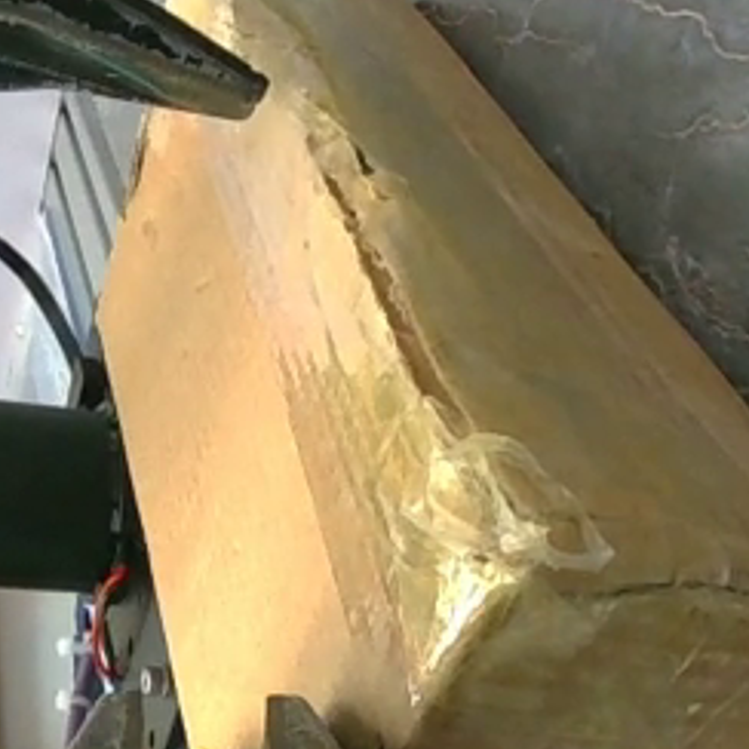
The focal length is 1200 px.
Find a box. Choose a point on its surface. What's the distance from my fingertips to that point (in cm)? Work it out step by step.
Where the fingertips would meet: pixel (218, 714), depth ≈ 14.9 cm
Box: pixel (461, 504), depth ≈ 11.9 cm
Ahead = object depth − fingertip depth = 11.9 − 14.9 = -3.0 cm
Right of the fingertips ≈ 2.4 cm
Down from the fingertips ≈ -2.5 cm
Total distance = √(ahead² + right² + down²) = √((-3.0)² + 2.4² + (-2.5)²) = 4.6 cm
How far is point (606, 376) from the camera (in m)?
0.14
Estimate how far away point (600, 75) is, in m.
0.19
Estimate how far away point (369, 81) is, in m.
0.19
